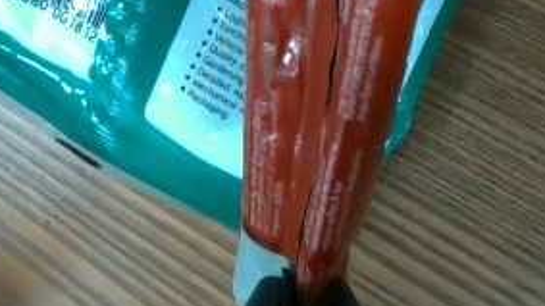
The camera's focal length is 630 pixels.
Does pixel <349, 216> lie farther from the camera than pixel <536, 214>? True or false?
false
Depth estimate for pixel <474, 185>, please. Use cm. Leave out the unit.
16.2
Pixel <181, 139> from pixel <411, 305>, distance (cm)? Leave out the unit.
8.1
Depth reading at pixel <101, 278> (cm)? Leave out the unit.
23.7
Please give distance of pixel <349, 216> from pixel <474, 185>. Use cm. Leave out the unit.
9.4
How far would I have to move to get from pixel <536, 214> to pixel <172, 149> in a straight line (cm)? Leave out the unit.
9.9
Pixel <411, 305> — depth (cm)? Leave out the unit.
18.5
